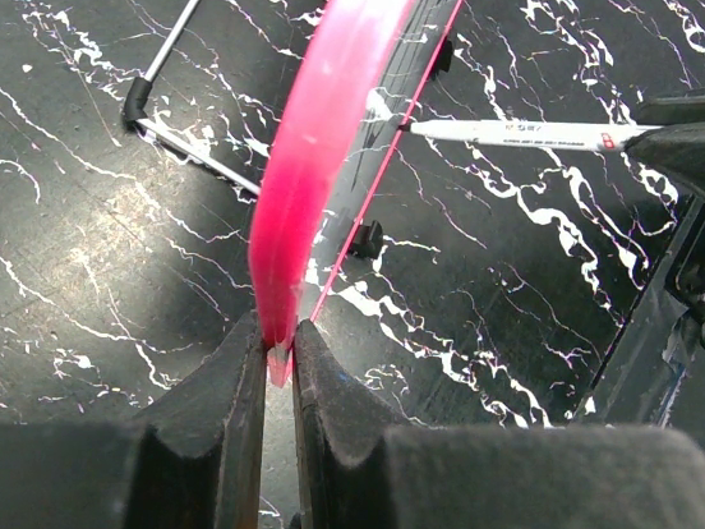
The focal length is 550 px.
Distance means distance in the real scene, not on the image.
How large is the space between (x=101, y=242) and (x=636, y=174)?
41.5 centimetres

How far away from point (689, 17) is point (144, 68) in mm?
491

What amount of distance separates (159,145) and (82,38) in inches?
2.86

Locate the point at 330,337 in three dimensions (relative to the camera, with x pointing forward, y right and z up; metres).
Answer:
(0.337, -0.014, -0.044)

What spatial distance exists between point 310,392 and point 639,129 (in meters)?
0.190

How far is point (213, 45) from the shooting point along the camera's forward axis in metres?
0.326

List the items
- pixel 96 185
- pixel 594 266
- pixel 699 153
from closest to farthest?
1. pixel 699 153
2. pixel 96 185
3. pixel 594 266

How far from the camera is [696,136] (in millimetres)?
209

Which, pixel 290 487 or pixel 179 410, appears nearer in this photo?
pixel 179 410

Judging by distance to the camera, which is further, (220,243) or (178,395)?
(220,243)

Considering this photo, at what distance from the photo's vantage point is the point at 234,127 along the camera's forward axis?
0.326 metres

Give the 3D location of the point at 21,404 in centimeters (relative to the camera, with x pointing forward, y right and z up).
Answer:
(25.8, -16.6, -7.0)

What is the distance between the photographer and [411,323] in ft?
1.196

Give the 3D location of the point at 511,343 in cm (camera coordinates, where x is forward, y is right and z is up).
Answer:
(39.8, 10.8, -5.4)

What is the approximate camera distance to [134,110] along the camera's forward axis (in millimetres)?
297

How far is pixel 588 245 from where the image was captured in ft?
1.446

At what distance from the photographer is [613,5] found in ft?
1.606

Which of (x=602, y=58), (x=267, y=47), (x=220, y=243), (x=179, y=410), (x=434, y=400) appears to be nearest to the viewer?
(x=179, y=410)

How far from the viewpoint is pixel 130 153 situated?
0.297m

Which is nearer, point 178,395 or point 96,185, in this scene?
point 178,395

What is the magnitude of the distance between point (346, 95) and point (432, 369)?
30.9 centimetres

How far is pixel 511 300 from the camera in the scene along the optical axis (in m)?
0.402

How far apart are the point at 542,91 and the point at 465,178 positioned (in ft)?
0.351
